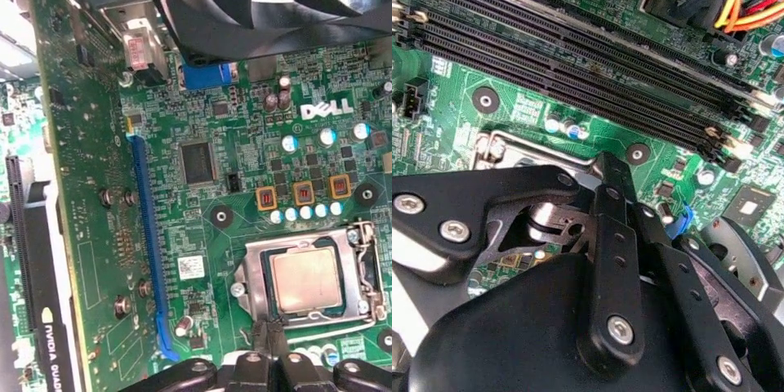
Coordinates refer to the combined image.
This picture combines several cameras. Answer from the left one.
Q1. How wide does the seated cpu @ 308,280 measure?
A1. roughly 3.2cm

Q2. Camera distance of the seated cpu @ 308,280?
A2. roughly 15.9cm

